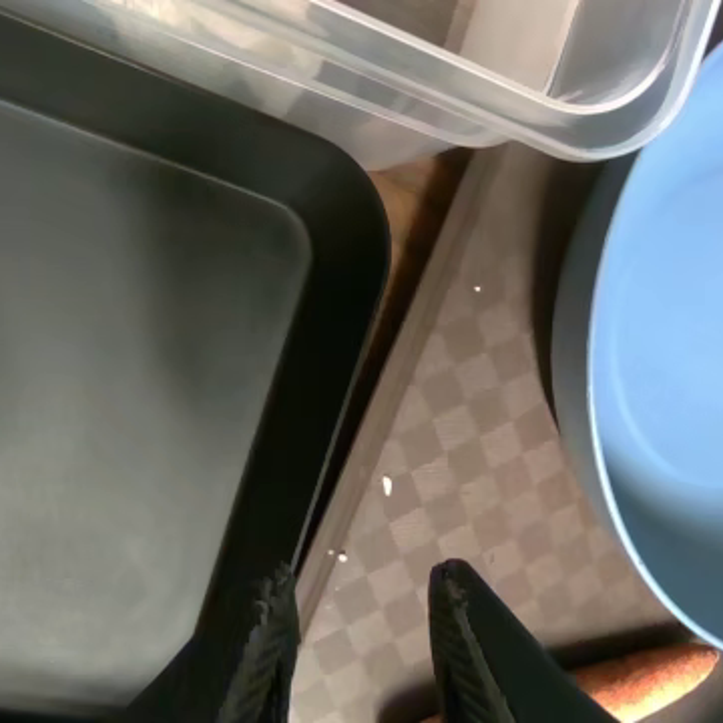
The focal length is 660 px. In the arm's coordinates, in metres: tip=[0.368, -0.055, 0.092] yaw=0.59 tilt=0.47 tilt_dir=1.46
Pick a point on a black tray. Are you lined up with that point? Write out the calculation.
Black tray: pixel (51, 260)
Going straight down, the gripper lands at: (247, 445)
Offset right in the picture ≈ -0.050 m
Offset up in the picture ≈ 0.051 m
Picture right, in the arm's axes = (cos(yaw), sin(yaw)) = (cos(0.59), sin(0.59)) = (0.831, 0.556)
Picture up, in the arm's axes = (-sin(yaw), cos(yaw)) = (-0.556, 0.831)
Move = offset right * picture right + offset up * picture up = -0.050 * (0.831, 0.556) + 0.051 * (-0.556, 0.831) = (-0.070, 0.015) m
Target = tip + move = (0.368, -0.055) + (-0.070, 0.015) = (0.298, -0.040) m
Length of the move = sqrt((-0.070)^2 + 0.015^2) = 0.072 m
Lined up (within 0.02 m)? 0.072 >= 0.02, so no
